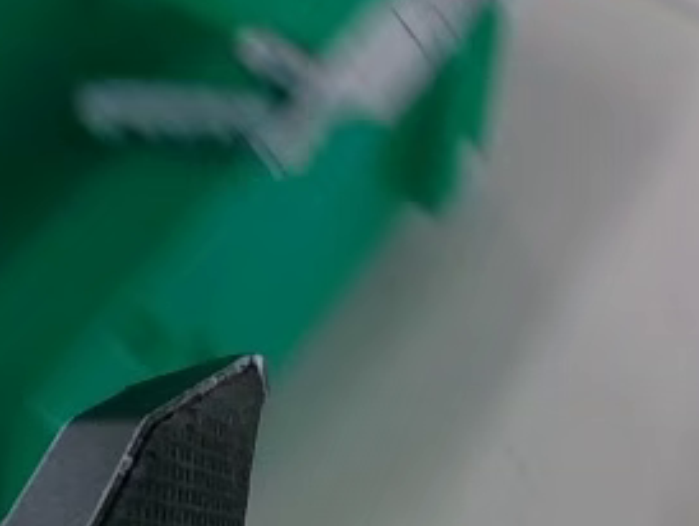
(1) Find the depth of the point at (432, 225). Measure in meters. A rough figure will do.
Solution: approximately 0.24 meters
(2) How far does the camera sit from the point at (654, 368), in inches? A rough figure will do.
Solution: approximately 9 inches
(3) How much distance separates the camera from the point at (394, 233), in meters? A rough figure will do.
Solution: approximately 0.23 meters
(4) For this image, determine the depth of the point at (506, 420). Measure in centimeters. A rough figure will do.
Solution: approximately 21 centimeters
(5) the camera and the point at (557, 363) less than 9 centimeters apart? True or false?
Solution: false
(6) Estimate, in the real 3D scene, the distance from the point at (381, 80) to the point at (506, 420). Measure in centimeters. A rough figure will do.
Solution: approximately 8 centimeters
